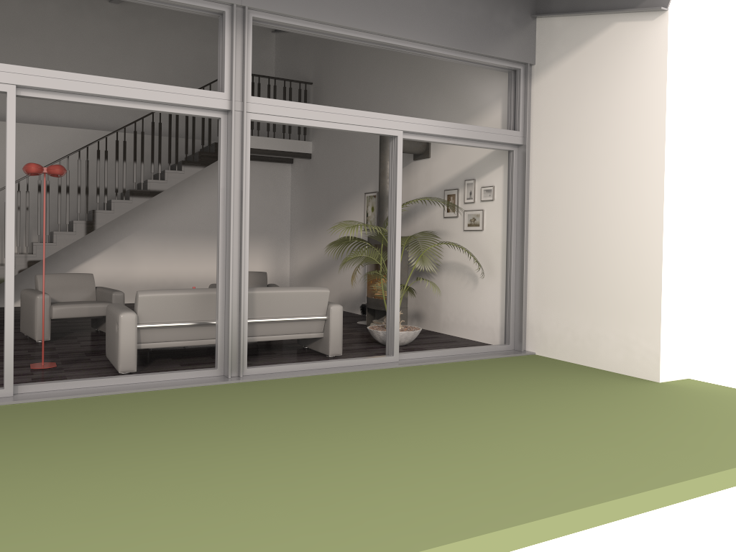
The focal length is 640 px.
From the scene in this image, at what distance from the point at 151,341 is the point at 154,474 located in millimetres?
2585

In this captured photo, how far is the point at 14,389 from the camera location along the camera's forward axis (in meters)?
4.58

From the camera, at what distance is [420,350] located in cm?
686

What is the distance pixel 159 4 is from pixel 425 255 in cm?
432

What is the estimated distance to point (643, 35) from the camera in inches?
221

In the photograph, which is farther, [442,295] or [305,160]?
[305,160]

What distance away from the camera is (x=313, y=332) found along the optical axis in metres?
6.30

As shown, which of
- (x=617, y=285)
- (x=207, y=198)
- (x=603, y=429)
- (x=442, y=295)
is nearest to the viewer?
(x=603, y=429)

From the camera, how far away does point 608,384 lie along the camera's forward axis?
5315 millimetres

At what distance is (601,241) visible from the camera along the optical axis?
5980 mm

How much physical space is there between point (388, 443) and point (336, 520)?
3.47 ft

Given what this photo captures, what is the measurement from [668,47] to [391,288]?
320 cm

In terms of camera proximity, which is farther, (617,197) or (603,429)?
(617,197)

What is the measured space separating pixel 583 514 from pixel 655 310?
313 centimetres

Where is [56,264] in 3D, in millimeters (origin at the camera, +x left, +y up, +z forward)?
(5231, -215, 10693)

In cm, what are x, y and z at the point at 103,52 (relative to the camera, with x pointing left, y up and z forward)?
(494, 371, 1191)

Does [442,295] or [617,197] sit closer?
[617,197]

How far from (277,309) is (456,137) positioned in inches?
96.7

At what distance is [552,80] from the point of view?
21.5 feet

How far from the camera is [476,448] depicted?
142 inches

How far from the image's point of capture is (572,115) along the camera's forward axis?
6.31 metres

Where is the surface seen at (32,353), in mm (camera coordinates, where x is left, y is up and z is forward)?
(3298, -1010, 6265)

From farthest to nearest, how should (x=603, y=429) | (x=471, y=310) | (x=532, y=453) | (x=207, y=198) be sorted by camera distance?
(x=207, y=198) > (x=471, y=310) > (x=603, y=429) > (x=532, y=453)
